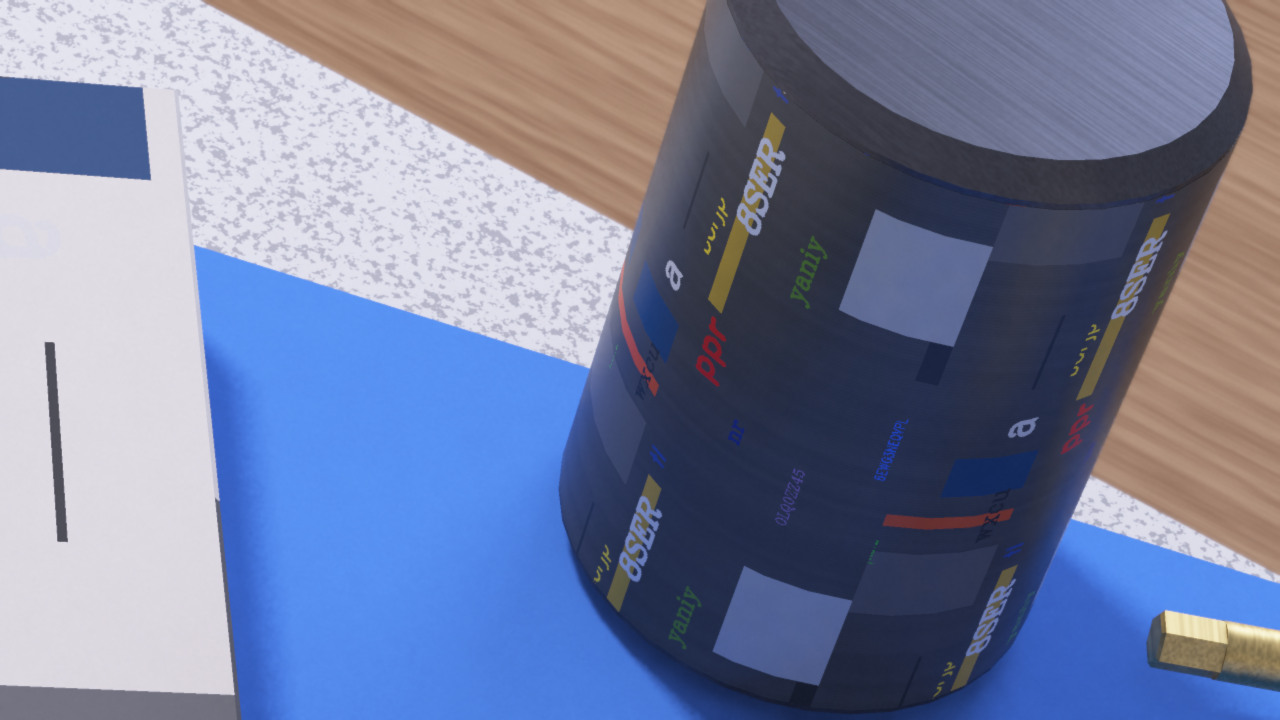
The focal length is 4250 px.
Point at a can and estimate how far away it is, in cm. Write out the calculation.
Position in the image: (887, 326)
Edge pixels: (632, 235), (1126, 392)
Span in the image = √((1126 − 632)² + (392 − 235)²) = 518 px
True span ≈ 7.3 cm
Depth = focal length × true span / span in the image = 4250 × 7.3 / 518 = 59.9 cm
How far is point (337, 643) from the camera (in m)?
0.609
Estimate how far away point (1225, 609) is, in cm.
65.6
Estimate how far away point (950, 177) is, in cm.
54.6
